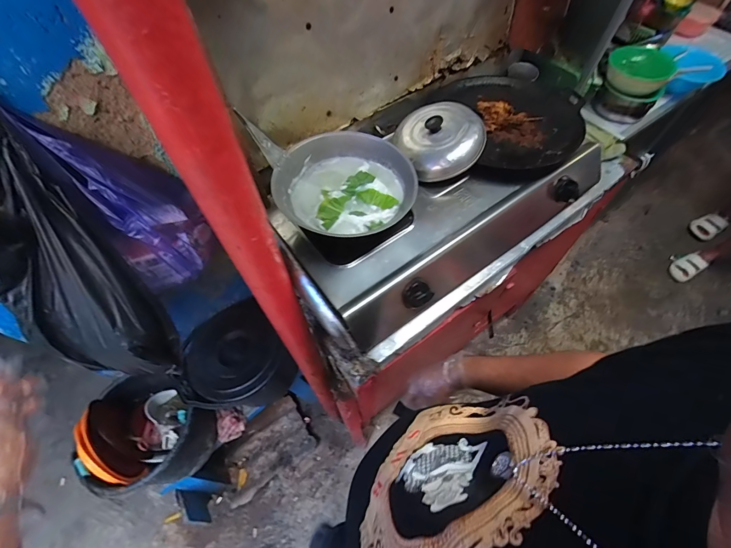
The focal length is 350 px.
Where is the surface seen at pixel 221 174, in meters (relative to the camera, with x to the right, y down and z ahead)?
(-0.108, -0.075, 0.263)

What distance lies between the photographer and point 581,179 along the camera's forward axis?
750 millimetres

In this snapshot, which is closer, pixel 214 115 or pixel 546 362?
pixel 214 115

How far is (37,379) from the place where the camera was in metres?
1.34

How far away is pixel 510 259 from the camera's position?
2.431 feet

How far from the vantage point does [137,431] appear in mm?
918

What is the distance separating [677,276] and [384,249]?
5.192 ft

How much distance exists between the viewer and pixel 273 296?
16.76 inches

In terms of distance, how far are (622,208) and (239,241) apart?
6.562 ft

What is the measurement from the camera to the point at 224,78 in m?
0.56

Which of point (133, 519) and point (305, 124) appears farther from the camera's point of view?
point (133, 519)

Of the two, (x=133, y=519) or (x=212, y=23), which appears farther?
(x=133, y=519)

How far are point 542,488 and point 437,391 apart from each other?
0.38m

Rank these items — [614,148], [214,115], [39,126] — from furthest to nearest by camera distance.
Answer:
1. [614,148]
2. [39,126]
3. [214,115]

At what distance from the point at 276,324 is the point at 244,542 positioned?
116.6cm

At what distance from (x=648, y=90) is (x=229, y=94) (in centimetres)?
92.2

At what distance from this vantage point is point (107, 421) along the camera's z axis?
87.5cm

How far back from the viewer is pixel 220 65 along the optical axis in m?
0.55

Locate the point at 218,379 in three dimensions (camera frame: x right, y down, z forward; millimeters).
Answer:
(-387, 278, 922)

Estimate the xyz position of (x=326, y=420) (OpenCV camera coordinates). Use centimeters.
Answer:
(-14.5, 54.9, 130.9)

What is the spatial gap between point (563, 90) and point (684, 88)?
0.33 metres

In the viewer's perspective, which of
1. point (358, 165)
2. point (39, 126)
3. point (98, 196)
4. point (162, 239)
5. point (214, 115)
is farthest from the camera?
point (358, 165)

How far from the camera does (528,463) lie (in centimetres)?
24.5
